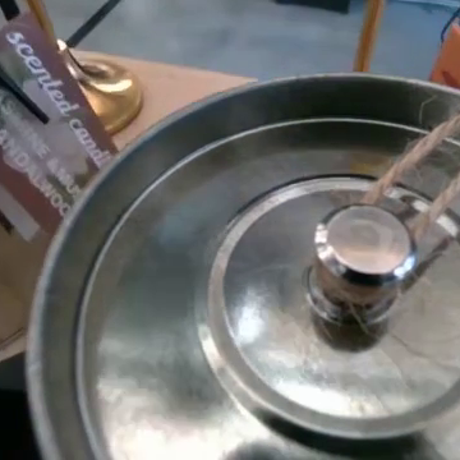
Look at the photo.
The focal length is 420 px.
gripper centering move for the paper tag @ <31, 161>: 7.3 centimetres to the left / 3.5 centimetres up
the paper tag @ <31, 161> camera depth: 10.1 centimetres
